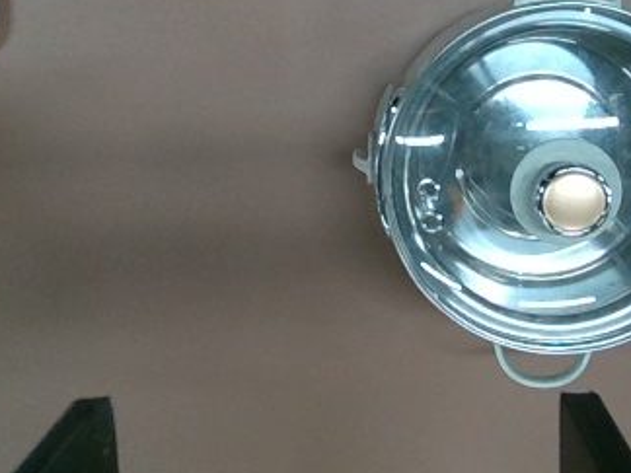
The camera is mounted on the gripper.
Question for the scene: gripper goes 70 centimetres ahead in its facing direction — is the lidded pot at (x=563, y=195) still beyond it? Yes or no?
no
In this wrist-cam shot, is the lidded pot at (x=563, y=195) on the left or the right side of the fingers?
right
